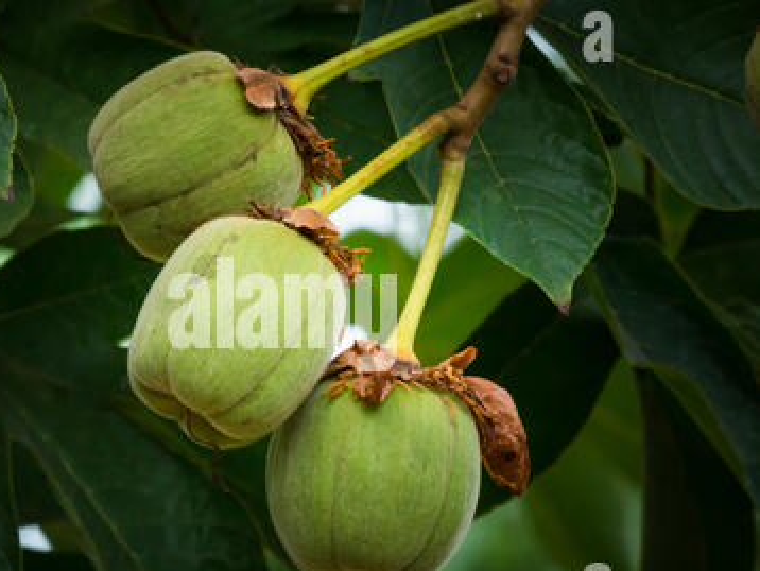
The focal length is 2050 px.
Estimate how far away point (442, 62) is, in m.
0.565
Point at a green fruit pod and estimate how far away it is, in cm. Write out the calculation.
Position in the image: (236, 330)
Opposite edges: (179, 421), (298, 234)
Apparent size = √((298 − 179)² + (421 − 234)²) = 222 px
Actual size ≈ 5.0 cm
Distance = focal length × actual size / apparent size = 2050 × 5.0 / 222 = 46.2 cm
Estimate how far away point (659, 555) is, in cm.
66.7
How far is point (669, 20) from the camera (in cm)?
57.5
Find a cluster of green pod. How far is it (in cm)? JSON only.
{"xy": [272, 389], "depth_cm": 46.4}
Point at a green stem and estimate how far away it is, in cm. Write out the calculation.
Position in the image: (427, 260)
Opposite edges: (400, 357), (457, 160)
Apparent size = √((457 − 400)² + (357 − 160)²) = 205 px
Actual size ≈ 5.1 cm
Distance = focal length × actual size / apparent size = 2050 × 5.1 / 205 = 51.0 cm
